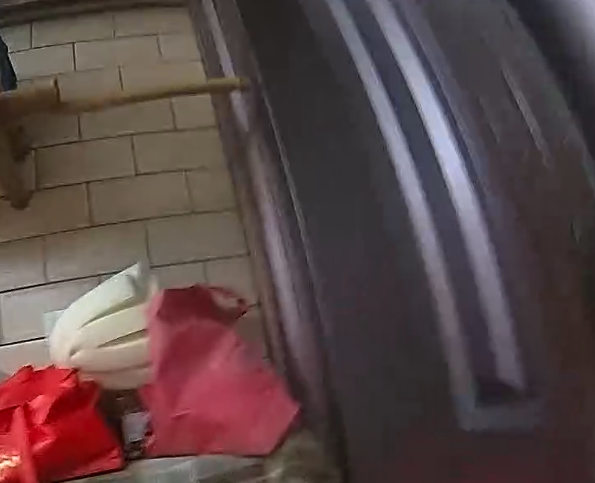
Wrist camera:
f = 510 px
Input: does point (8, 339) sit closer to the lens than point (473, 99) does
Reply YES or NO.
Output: NO.
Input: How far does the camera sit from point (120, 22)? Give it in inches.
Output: ~61.1 inches.
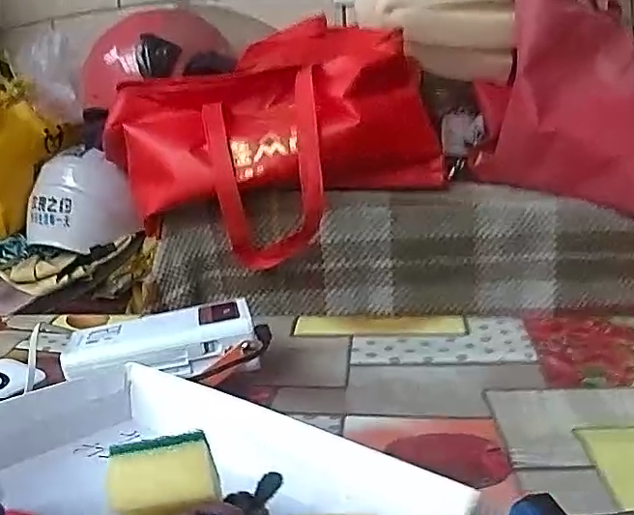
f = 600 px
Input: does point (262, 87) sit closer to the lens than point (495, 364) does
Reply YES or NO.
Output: NO.
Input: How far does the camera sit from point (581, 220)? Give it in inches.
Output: ~25.4 inches.
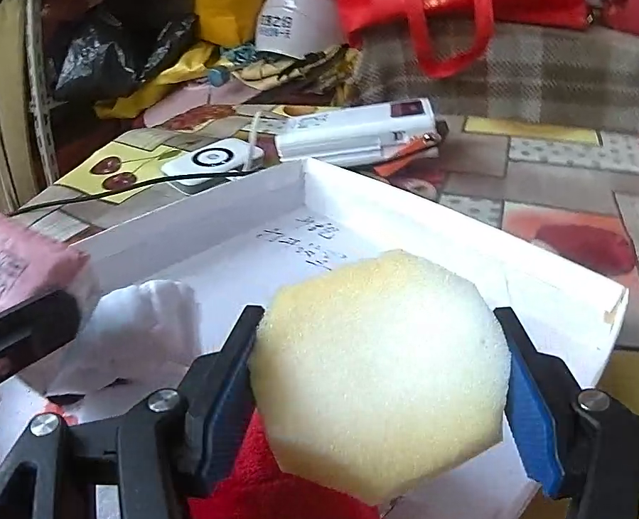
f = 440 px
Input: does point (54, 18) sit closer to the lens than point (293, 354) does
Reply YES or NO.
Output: NO.
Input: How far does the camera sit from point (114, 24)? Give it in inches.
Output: ~31.8 inches.
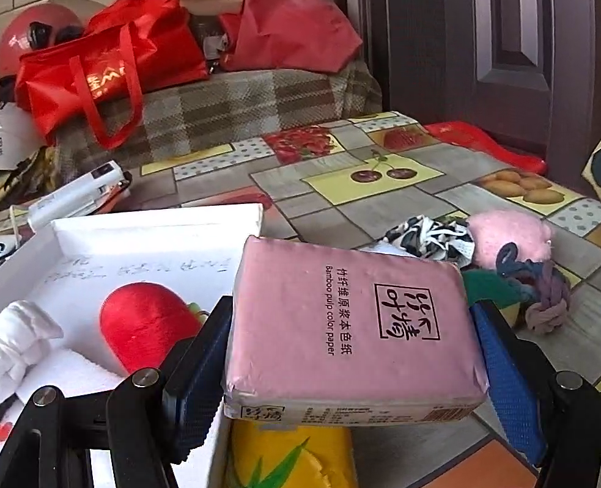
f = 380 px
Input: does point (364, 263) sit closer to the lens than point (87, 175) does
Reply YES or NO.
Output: YES.
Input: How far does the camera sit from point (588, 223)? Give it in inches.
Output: ~11.5 inches.
